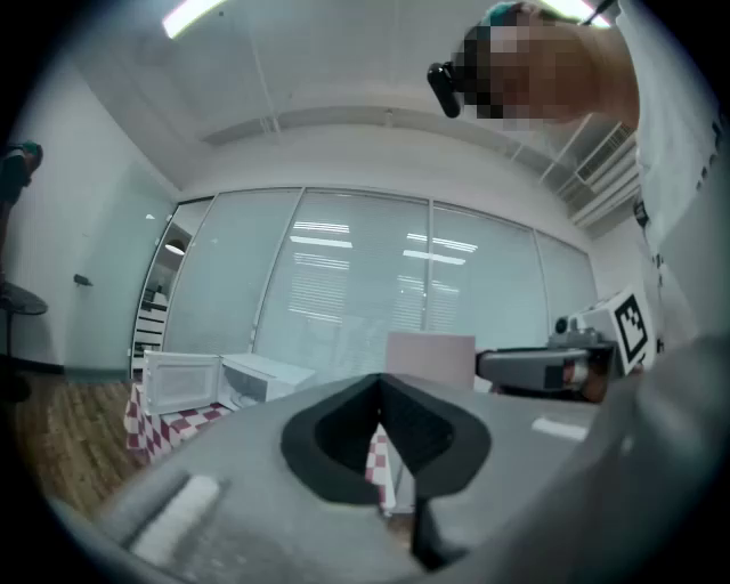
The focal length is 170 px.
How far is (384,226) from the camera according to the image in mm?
1300

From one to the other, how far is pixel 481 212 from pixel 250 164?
8.517ft

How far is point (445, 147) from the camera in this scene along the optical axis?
1.587 m

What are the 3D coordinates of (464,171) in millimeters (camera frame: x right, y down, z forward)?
(1013, -1277, 1475)

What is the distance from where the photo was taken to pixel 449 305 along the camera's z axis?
1.134 meters

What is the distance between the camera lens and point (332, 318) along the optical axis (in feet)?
3.625

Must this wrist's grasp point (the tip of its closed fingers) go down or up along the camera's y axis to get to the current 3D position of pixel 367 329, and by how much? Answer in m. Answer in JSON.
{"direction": "down", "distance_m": 0.190}

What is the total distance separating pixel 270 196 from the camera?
55.21 inches

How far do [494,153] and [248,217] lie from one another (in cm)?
306.2

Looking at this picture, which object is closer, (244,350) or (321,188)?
(244,350)

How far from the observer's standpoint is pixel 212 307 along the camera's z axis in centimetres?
110.6

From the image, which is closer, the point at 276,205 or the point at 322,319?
the point at 322,319

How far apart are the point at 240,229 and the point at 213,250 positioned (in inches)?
12.66

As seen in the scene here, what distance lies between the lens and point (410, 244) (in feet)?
4.124

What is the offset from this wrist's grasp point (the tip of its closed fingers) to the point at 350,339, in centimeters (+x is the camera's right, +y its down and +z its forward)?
(-12.7, 25.3, 96.0)

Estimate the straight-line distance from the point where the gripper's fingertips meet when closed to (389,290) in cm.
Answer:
106.0

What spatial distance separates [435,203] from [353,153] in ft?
3.378

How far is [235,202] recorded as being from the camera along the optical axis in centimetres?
140.3

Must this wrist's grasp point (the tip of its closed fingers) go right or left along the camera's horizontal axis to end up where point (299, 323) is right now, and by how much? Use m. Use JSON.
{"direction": "left", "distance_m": 0.477}

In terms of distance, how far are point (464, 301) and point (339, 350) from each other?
0.930 meters

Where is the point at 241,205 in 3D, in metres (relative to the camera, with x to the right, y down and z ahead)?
(-1.284, -0.859, 1.385)

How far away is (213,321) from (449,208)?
2.183m

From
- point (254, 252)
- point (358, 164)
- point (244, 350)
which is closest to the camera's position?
point (244, 350)

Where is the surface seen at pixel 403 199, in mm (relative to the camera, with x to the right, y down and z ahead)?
(292, -802, 1373)

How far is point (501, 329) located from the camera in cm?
108.5

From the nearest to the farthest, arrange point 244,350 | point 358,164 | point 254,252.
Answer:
point 244,350 < point 254,252 < point 358,164

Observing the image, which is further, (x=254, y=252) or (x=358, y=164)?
(x=358, y=164)
